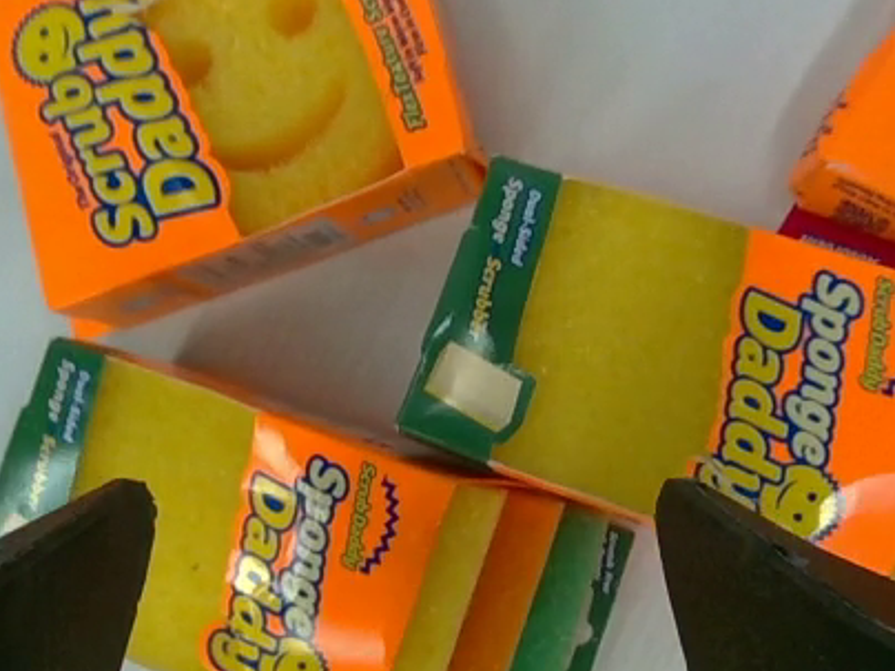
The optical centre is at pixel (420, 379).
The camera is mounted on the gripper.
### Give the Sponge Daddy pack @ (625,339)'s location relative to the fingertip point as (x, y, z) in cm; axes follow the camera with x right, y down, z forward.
(5.0, -2.9, 4.9)

